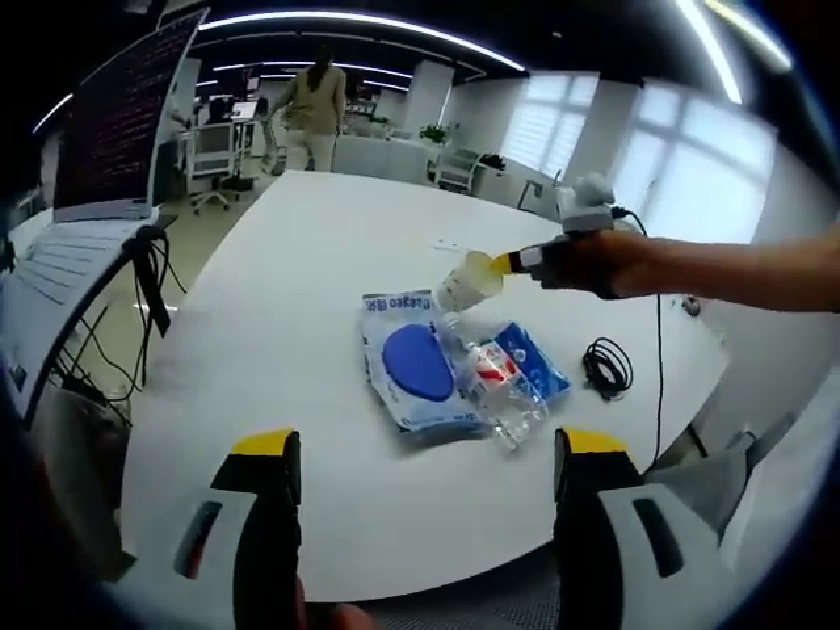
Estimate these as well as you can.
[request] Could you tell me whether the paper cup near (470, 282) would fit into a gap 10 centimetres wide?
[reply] yes
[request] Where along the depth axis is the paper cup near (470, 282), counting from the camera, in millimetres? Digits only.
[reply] 351
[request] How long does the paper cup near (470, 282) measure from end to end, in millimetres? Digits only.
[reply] 85
